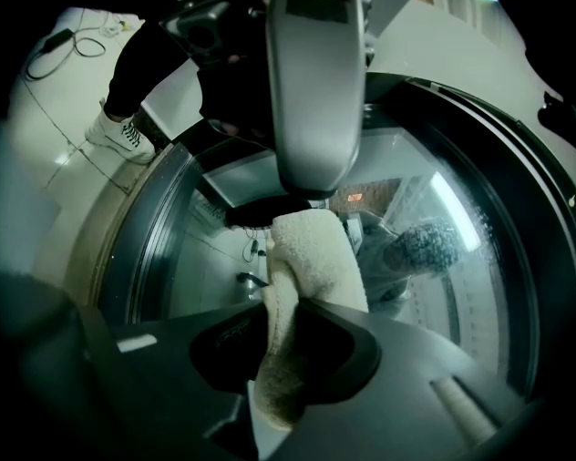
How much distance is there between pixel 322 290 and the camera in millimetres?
103

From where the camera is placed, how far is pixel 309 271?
10.6cm

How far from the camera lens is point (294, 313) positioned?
9.6 cm

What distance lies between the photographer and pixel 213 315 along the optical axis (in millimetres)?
62

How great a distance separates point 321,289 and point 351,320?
44mm

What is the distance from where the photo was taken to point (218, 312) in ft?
0.220

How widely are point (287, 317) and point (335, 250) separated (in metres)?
0.065

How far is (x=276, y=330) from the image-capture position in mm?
85

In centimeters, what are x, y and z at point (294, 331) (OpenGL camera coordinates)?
(0.5, -7.4, -8.9)

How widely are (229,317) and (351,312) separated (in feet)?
0.223

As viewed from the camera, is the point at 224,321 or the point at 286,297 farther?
the point at 286,297

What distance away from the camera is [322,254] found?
4.28 inches

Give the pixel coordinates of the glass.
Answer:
(443, 298)

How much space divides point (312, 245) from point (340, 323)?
0.061 meters

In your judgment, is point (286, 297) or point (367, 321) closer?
point (367, 321)

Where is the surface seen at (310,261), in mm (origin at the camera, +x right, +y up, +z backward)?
(18, -24, -106)

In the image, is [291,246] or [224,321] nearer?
[224,321]

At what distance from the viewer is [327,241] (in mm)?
112
